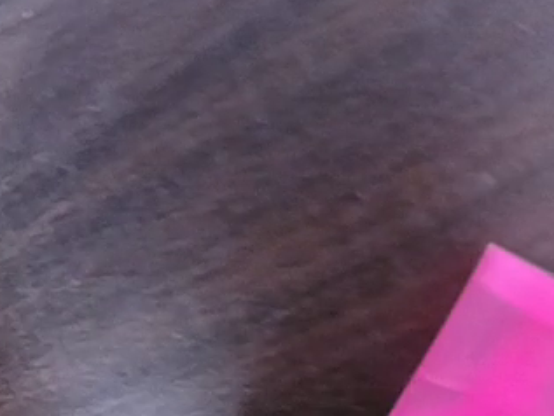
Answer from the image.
Give the 3D distance separating the point at [324, 236] and the point at [362, 201]. Tell me briefly. My estimate is 8 mm.
how far away is the point at [453, 53] from the camera in this shot
Tell me briefly. 88 mm.
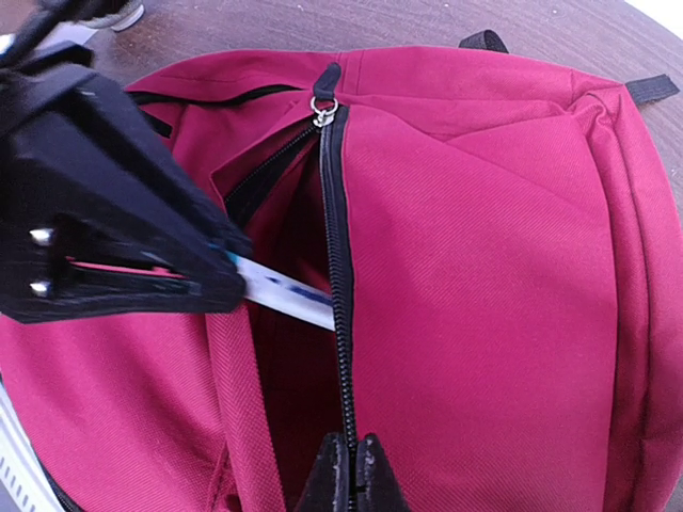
Give the 3D distance separating the point at [624, 223] and the point at [226, 338]. Tell me briefly. My estimate is 194 mm.
how far away is the point at [226, 338] from the camera in this shot
Tell me briefly. 115 mm.
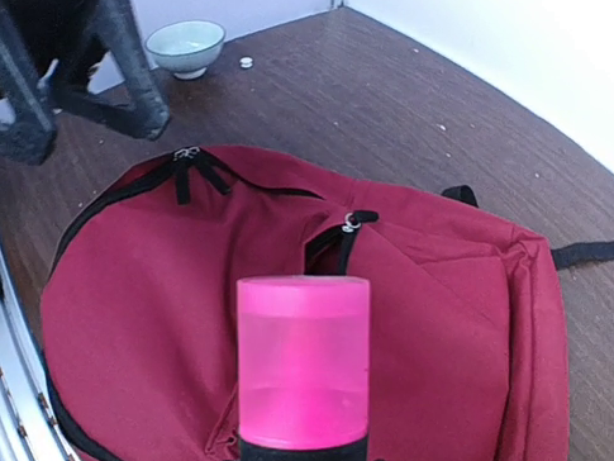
Give the 3D distance separating the point at [419, 198] and the point at [505, 229]. Tell me briefly. My estimate is 93 mm.
how far away is the point at [52, 212] from the camera in this shot
Tell me briefly. 414 mm.
